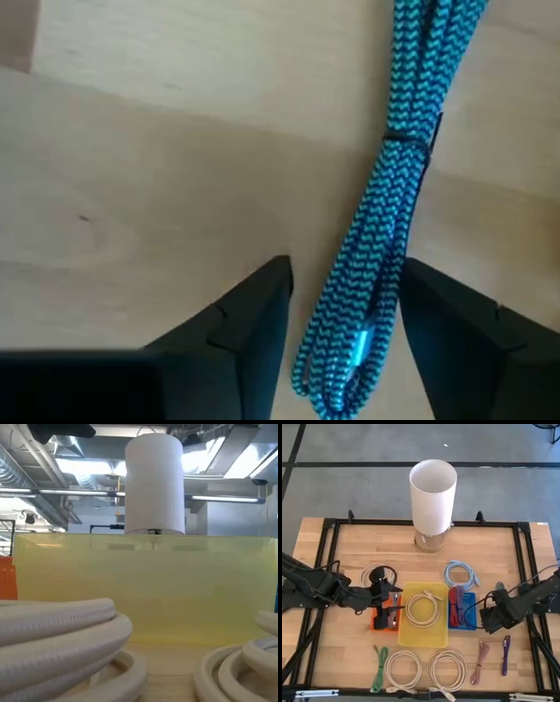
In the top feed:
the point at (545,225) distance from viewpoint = 11.7 cm
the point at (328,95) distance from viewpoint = 10.2 cm
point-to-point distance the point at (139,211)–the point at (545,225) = 12.4 cm
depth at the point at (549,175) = 11.4 cm
